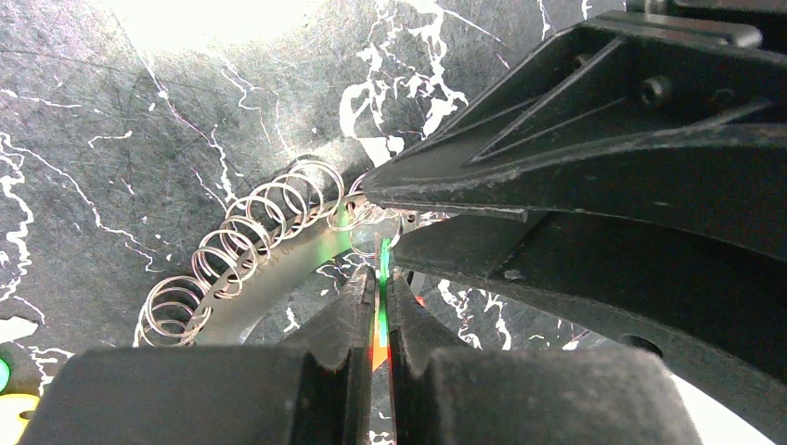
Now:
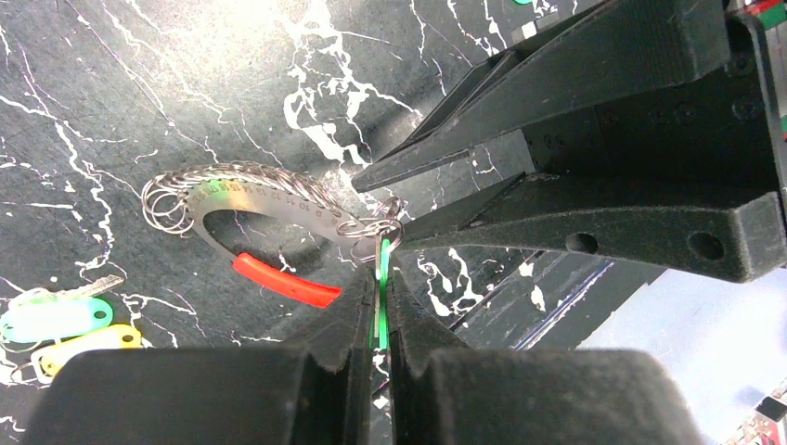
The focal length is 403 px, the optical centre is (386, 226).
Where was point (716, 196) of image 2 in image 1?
moved
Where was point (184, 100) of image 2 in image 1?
[191, 61]
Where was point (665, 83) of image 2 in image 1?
moved
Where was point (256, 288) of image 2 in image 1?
hidden
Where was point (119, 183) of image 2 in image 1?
[55, 174]
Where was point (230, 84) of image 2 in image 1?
[269, 52]
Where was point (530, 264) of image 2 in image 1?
[575, 342]
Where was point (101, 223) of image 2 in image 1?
[11, 235]
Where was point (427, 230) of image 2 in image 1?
moved
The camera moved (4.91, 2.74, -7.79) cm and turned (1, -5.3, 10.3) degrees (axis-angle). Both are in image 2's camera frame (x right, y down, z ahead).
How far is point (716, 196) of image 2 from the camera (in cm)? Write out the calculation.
In image 1: it moved, so can't triangulate
Estimated depth ≈ 9.8 cm
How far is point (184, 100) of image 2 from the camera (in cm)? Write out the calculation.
In image 1: (191, 61)
Lens distortion: small
With the camera's turn undone = (191, 61) rotated by (-1, 5.3, -10.3) degrees = (212, 108)
Parallax in x = 212 - 184 = 28 px
Pixels from centre = 212 - 386 = -174 px
Depth = (focal length · move right - pixels from centre · move ahead) / parallax = (403 · 4.91 - (-174) · (-7.79)) / 28 = (1978.73 - 1355.46) / 28 = 623.27 / 28 = 22.3 cm
